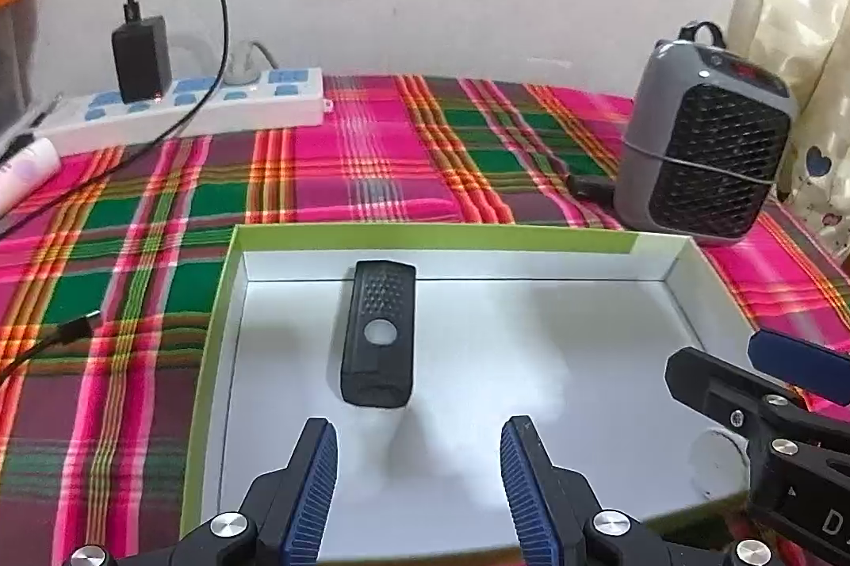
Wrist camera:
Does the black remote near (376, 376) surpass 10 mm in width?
yep
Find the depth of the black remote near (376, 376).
6.8 in
